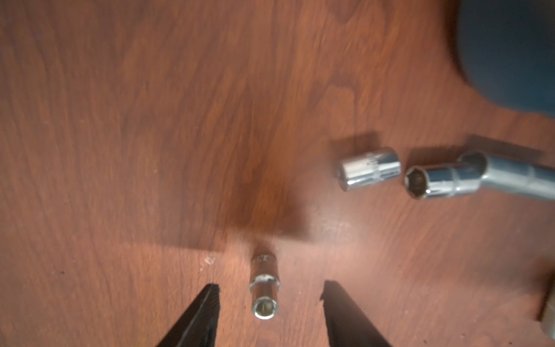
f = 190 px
- How much distance separates the camera from the worktop seen at column 258, row 195 in millimetres? Digits only.
= 107
- How much distance separates the camera from the small chrome socket seen at column 265, row 285 in millimetres? Digits only.
= 101
- How much distance separates the camera from the desktop seen at column 150, row 120 in millimetres? Digits only.
= 93
- How much distance separates the camera from the spot at column 452, row 41 in millimetres? Digits only.
= 89
- How much distance separates the camera from the spot at column 494, row 333 in millimetres? Digits only.
= 152
